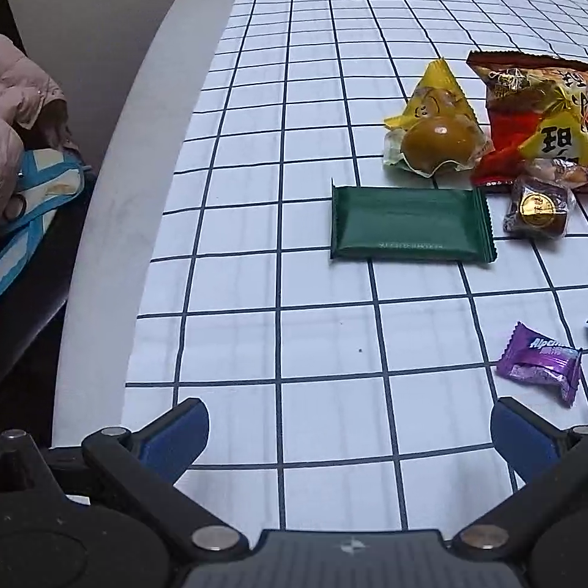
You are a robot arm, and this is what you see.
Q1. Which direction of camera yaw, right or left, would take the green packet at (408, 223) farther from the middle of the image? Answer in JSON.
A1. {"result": "left"}

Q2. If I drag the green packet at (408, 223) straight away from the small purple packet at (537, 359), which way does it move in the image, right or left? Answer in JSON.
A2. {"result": "left"}

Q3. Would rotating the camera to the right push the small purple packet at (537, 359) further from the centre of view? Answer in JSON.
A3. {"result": "no"}

